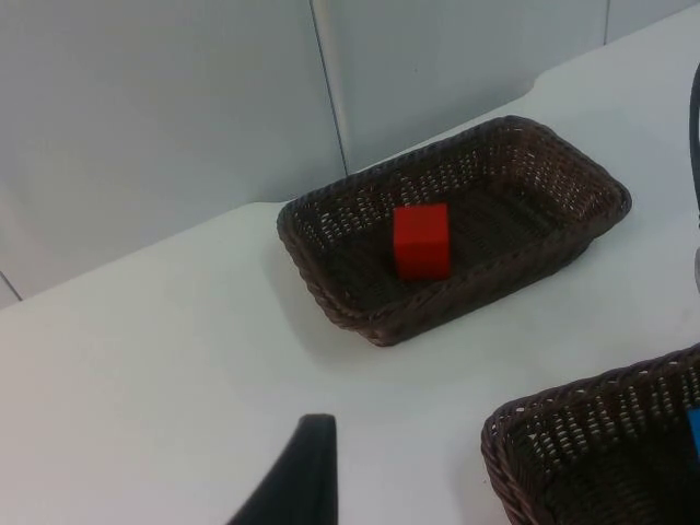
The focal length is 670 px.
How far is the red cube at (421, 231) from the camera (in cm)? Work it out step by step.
True span: about 7.1 cm
Endpoints: (420, 205), (423, 280)
Span in the image = sqrt((423 - 420)^2 + (280 - 205)^2) = 75 px
Depth = focal length * true span / span in the image = 670 * 7.1 / 75 = 63.4 cm
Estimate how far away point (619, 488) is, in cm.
47.2
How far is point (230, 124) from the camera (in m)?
0.722
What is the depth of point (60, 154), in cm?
65.6
